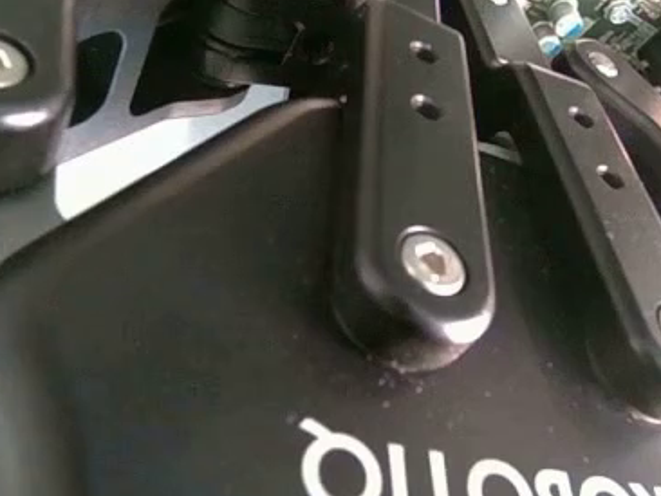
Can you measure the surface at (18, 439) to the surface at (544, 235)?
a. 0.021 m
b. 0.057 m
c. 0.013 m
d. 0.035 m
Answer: b. 0.057 m
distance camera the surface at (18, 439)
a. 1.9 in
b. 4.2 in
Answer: a. 1.9 in
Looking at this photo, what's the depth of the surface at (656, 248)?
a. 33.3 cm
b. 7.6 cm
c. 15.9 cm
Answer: b. 7.6 cm
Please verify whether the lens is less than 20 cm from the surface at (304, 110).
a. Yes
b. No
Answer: a. Yes
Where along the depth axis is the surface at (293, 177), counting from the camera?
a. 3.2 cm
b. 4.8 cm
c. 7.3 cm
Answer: c. 7.3 cm
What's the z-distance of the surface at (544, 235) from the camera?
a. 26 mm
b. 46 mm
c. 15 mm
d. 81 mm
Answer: d. 81 mm
